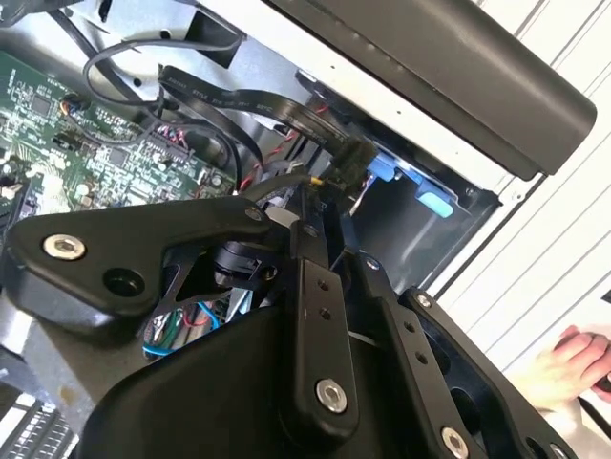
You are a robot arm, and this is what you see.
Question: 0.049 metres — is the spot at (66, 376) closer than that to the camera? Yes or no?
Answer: no

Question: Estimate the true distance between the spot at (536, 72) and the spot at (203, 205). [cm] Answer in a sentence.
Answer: The straight-line distance between the spot at (536, 72) and the spot at (203, 205) is 12.5 centimetres.

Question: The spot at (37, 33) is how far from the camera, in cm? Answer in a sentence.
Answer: In this image, the depth of the spot at (37, 33) is roughly 26.1 centimetres.

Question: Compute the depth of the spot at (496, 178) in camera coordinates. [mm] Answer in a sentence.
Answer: The distance from the camera to the spot at (496, 178) is 147 millimetres.

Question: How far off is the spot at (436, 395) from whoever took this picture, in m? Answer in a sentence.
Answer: In this image, the depth of the spot at (436, 395) is roughly 0.076 metres.

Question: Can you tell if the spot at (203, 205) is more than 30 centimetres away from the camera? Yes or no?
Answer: no

